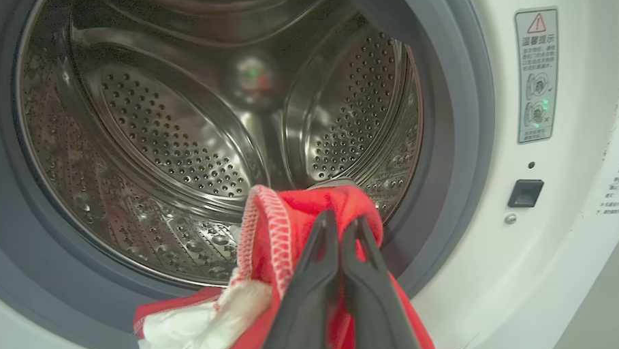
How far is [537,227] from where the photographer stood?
0.24m

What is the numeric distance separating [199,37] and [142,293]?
323 mm

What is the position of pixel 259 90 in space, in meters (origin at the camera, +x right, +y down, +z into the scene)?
(-0.076, -0.129, 0.516)

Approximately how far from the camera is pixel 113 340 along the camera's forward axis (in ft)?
0.81

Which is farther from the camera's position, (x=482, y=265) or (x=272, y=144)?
(x=272, y=144)

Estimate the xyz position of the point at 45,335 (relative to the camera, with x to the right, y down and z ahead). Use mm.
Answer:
(-178, 109, 234)

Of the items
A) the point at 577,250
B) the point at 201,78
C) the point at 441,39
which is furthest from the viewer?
the point at 201,78

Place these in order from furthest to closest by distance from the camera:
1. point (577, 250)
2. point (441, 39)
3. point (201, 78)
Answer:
1. point (201, 78)
2. point (577, 250)
3. point (441, 39)

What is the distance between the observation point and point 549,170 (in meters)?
0.22

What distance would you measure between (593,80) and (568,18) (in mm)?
45

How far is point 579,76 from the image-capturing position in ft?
0.61

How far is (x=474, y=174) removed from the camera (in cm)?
21.5

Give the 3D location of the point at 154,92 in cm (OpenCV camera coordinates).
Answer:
(-21.3, -11.4, 47.0)

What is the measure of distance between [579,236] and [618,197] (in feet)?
0.13

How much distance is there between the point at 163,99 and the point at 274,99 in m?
0.16

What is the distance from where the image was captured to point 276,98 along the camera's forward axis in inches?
20.71

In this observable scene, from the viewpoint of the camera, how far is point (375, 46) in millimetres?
483

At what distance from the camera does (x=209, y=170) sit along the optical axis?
547 millimetres

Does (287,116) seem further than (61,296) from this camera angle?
Yes

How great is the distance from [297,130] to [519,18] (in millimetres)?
410

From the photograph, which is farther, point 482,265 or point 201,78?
point 201,78

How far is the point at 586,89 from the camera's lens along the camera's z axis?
0.618 feet

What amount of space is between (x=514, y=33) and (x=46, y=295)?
0.33 metres
